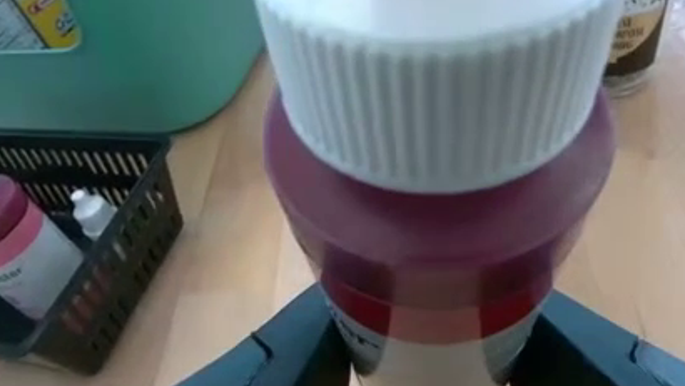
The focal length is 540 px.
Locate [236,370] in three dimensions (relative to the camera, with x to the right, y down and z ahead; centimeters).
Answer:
(-1.3, 2.1, 6.6)

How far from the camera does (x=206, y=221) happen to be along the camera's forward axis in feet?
0.958

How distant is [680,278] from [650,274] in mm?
11

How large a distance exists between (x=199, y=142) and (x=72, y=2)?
10.5cm

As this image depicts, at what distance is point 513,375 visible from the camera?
9.0 cm

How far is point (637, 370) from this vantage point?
0.208 ft

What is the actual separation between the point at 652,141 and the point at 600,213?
0.056 meters

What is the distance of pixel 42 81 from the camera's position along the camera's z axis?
0.317 m

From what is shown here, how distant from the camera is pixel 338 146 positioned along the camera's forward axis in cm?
4.2

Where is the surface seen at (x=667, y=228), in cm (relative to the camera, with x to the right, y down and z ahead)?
(14.2, 1.5, 22.6)

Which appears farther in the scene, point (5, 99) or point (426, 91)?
point (5, 99)

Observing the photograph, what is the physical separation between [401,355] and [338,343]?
1.9 cm

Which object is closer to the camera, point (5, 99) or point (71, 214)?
point (71, 214)

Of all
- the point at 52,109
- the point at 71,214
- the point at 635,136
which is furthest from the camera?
the point at 52,109

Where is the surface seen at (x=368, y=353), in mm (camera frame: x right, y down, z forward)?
(4, 21, 71)

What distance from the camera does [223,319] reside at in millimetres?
246

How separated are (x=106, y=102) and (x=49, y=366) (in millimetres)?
153

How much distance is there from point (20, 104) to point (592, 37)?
0.377m

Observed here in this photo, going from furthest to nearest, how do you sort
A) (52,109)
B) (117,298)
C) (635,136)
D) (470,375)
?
1. (52,109)
2. (635,136)
3. (117,298)
4. (470,375)

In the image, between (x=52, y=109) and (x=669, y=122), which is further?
(x=52, y=109)

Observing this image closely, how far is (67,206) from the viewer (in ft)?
0.996

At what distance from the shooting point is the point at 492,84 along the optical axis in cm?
3.3

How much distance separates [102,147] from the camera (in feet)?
0.892
